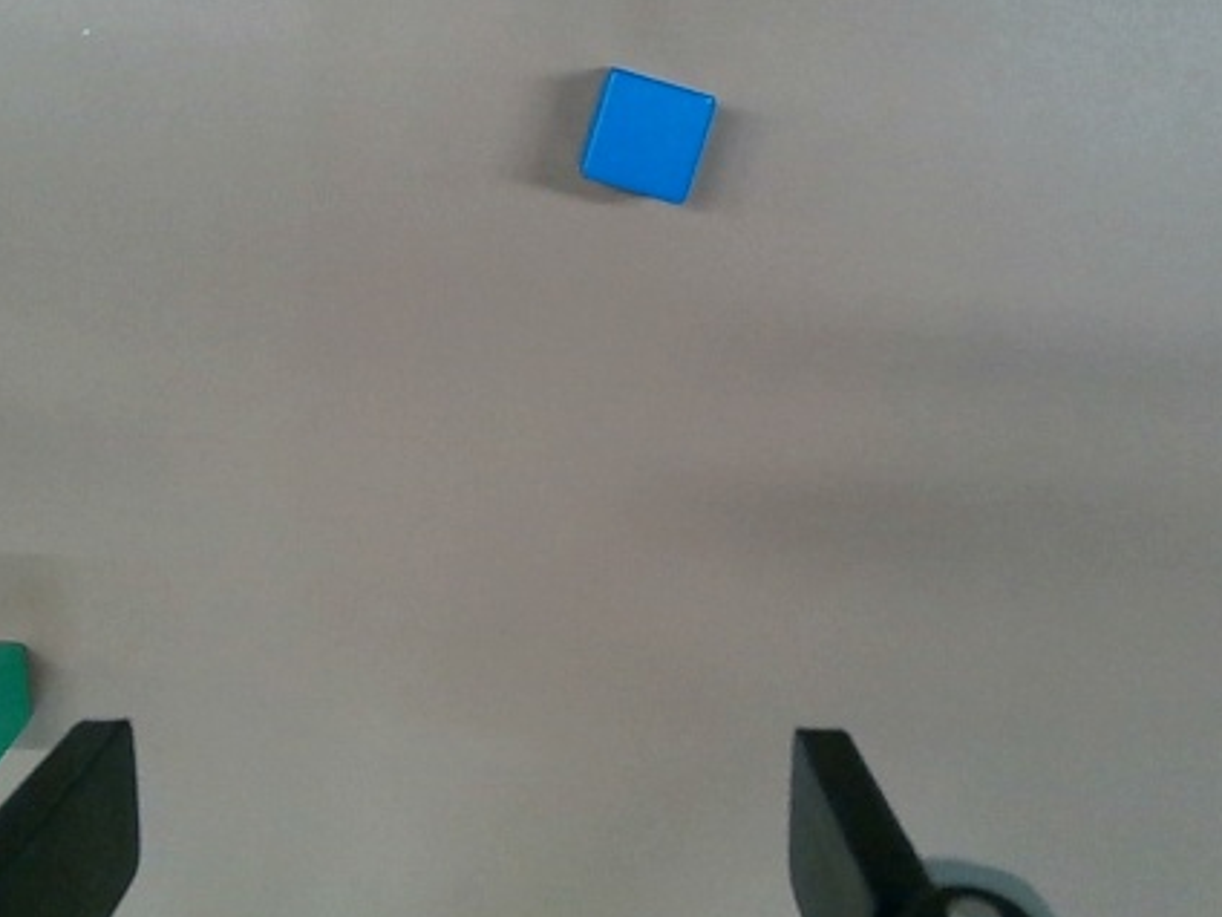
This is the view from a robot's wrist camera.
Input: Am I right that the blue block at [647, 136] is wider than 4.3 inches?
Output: Nope
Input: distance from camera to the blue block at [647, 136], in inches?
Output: It's about 19.5 inches away.
